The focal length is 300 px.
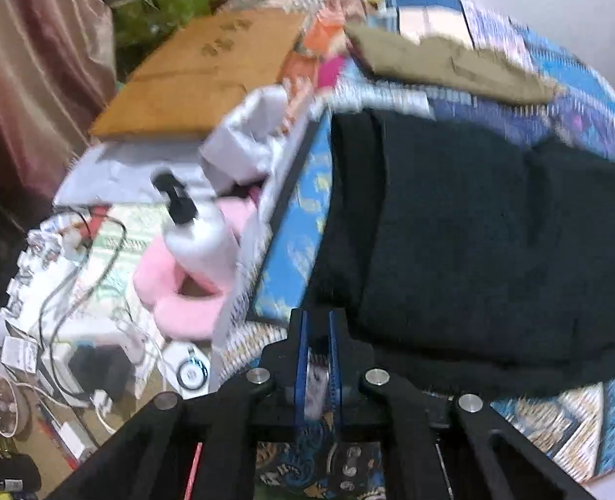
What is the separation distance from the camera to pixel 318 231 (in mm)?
182

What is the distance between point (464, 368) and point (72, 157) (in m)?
1.464

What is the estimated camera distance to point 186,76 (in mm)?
448

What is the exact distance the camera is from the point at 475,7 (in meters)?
0.495

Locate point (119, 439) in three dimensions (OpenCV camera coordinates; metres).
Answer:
(-0.044, 0.044, 0.049)

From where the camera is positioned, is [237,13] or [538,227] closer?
[538,227]

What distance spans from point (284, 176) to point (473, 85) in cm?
33.9

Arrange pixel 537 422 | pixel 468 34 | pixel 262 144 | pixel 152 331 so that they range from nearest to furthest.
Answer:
1. pixel 537 422
2. pixel 152 331
3. pixel 262 144
4. pixel 468 34

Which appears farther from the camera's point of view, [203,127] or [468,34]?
[468,34]

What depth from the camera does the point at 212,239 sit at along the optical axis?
0.903 feet

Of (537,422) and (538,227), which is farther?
(538,227)

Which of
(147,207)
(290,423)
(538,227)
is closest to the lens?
(290,423)

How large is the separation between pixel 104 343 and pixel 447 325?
13.78 inches

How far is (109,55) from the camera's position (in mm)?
938

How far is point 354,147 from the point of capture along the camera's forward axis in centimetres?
17.2

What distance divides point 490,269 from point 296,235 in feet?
0.371

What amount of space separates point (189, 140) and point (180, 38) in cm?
37.5

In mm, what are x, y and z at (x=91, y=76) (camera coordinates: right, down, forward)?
(-982, -765, 917)

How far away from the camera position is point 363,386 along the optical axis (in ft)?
0.238

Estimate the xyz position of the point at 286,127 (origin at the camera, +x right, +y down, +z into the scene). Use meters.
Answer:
(-0.033, -0.185, 0.429)

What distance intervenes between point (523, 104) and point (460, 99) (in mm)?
130

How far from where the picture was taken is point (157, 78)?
1.491ft

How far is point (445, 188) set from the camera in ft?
0.493
